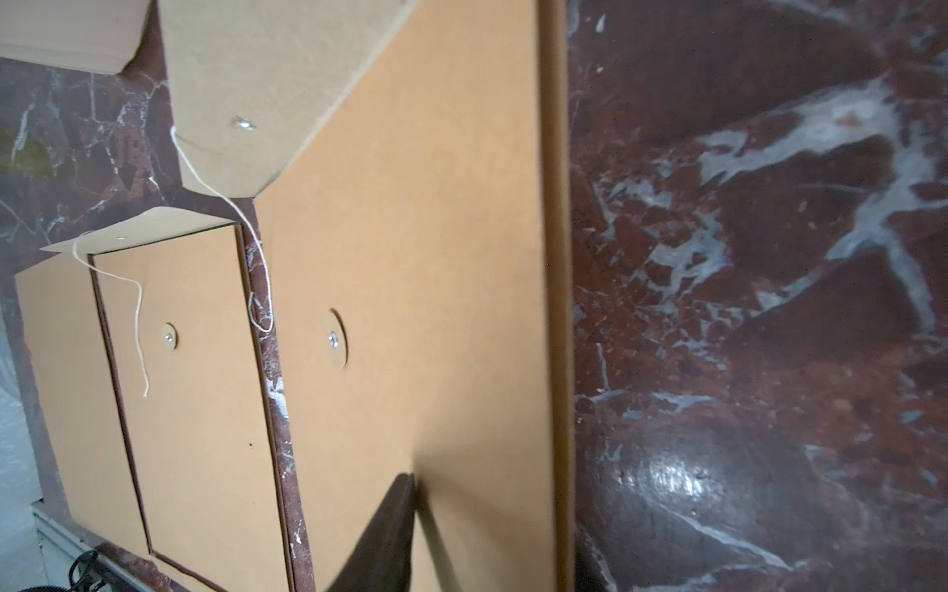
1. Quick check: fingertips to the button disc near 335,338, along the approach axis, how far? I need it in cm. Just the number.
6.3
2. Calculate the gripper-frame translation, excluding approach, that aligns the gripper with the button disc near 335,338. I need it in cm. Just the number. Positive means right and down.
-5.8, -0.6
